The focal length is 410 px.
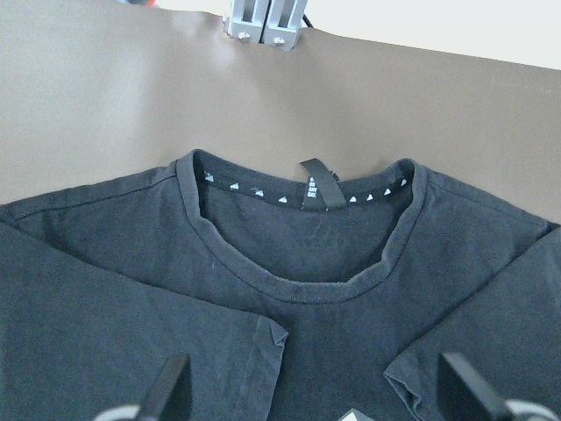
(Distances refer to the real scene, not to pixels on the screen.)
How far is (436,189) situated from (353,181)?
0.069 meters

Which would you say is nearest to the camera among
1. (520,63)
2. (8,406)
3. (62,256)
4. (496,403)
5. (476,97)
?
(496,403)

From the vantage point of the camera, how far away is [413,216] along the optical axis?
0.311 m

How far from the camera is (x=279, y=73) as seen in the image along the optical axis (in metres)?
0.335

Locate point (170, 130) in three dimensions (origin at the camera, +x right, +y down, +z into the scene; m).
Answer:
(-0.079, -0.059, 0.293)

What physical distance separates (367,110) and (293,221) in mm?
124

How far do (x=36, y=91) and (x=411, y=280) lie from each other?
0.963 ft

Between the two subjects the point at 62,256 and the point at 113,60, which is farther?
the point at 113,60

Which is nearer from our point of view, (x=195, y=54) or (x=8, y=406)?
(x=8, y=406)

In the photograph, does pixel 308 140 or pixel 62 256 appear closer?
pixel 62 256

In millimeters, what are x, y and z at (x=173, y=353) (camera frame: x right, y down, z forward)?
(-63, 84, 242)

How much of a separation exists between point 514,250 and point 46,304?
12.93 inches

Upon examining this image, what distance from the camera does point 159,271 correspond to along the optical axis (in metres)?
0.257

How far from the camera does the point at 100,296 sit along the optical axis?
243 mm

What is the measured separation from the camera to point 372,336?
272mm

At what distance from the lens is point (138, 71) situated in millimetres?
305

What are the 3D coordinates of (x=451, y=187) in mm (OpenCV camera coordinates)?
(137, -20, 326)

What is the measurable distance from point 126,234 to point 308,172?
13.5 cm

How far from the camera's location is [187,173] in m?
0.282

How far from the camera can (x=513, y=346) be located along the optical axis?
287 millimetres

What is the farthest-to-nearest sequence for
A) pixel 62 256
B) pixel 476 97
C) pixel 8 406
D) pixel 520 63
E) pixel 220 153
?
pixel 520 63, pixel 476 97, pixel 220 153, pixel 62 256, pixel 8 406

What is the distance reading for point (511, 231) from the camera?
0.323 metres

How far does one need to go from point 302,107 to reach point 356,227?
0.107 meters
